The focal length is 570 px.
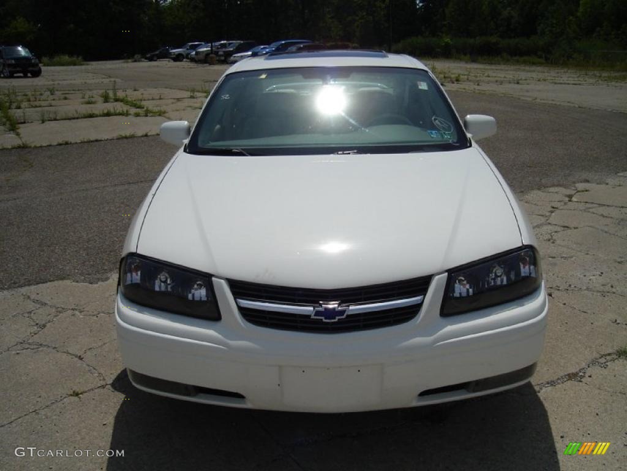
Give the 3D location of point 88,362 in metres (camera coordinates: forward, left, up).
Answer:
(3.16, 1.24, -0.70)

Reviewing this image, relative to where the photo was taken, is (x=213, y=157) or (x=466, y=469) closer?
(x=466, y=469)

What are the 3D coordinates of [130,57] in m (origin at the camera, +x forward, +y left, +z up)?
(68.38, 21.82, 21.09)

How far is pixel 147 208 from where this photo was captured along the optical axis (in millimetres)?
2752

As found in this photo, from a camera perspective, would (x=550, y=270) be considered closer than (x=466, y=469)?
No

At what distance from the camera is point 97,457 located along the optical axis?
244cm

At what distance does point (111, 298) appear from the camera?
12.8ft

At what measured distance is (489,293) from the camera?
2285 millimetres

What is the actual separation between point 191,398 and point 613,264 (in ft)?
11.4

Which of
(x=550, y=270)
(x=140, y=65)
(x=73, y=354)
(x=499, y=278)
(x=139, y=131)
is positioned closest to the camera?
(x=499, y=278)

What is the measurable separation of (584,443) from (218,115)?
2.73m

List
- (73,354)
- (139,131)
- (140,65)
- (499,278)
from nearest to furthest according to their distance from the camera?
(499,278) < (73,354) < (139,131) < (140,65)

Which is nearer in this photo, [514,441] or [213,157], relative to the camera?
[514,441]

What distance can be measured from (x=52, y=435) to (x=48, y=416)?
0.52 ft

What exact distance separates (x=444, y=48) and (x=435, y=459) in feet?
195

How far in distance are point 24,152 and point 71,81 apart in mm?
19925

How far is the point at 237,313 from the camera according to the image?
2191 mm

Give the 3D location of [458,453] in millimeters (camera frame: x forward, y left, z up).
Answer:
(2430, -612, -920)

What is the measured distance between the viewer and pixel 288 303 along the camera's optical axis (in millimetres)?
2160

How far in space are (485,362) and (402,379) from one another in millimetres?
341

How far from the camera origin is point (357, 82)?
3.84 meters

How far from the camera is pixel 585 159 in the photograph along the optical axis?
7.99m

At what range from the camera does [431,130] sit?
3527 millimetres
